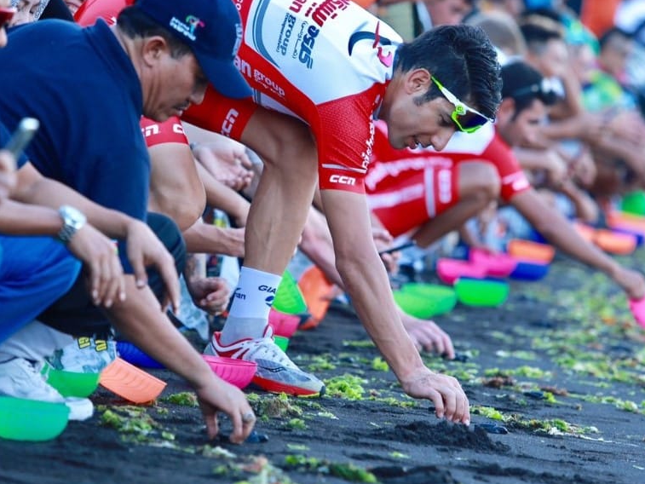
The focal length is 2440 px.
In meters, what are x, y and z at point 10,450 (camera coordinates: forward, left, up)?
(6.89, 0.88, -0.59)

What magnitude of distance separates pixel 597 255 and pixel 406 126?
241 inches

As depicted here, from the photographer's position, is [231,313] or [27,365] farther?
[231,313]

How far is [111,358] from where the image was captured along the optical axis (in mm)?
8812

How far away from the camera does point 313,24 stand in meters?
9.51

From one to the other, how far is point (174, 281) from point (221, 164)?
16.0 ft

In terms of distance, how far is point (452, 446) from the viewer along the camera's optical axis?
8.35 metres

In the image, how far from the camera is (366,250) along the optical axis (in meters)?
8.93

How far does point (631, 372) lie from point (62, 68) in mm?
6458

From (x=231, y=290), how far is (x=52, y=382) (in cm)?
338

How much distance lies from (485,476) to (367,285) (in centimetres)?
143

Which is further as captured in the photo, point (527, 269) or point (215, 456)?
point (527, 269)

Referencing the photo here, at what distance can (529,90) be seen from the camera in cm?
1623

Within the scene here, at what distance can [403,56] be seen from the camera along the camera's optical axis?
30.6 ft

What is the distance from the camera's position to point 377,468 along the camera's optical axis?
7.35 metres

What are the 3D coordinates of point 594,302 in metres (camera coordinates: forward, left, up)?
(18.35, -2.04, -0.46)

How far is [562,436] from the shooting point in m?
9.47

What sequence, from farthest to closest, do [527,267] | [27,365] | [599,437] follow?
[527,267] > [599,437] > [27,365]

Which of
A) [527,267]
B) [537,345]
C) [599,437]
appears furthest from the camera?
[527,267]

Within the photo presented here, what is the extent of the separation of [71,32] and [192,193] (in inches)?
97.9

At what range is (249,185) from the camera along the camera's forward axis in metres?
12.4

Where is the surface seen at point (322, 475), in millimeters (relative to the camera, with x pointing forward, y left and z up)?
(7085, 0, -677)

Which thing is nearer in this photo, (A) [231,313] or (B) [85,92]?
(B) [85,92]
